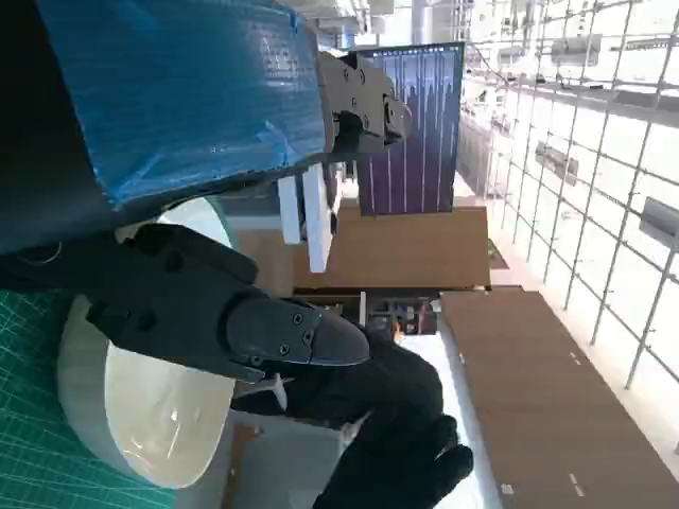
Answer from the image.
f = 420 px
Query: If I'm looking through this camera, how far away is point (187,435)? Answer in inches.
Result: Roughly 15.9 inches.
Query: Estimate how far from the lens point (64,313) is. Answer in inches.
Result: Roughly 10.9 inches.
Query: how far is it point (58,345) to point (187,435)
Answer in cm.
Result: ~18.0 centimeters
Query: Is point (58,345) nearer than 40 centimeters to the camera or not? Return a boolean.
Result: true
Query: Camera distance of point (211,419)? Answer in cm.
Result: Depth: 42.4 centimeters.
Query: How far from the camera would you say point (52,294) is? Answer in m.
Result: Maybe 0.268 meters.
